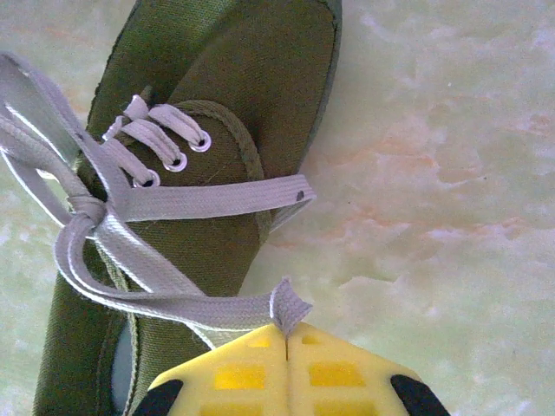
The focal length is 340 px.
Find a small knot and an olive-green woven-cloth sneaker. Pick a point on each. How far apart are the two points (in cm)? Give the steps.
Small knot: at (85, 204), depth ≈ 9.8 cm
Olive-green woven-cloth sneaker: at (245, 67), depth ≈ 12.8 cm
Difference in the image plane ≈ 6.9 cm
Depth difference = 12.8 - 9.8 = 3.0 cm
Total distance = √(difference in the image plane² + depth difference²) = √(6.9² + 3.0²) = 7.5 cm
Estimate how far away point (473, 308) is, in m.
0.157
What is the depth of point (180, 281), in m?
0.098
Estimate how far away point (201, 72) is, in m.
0.129
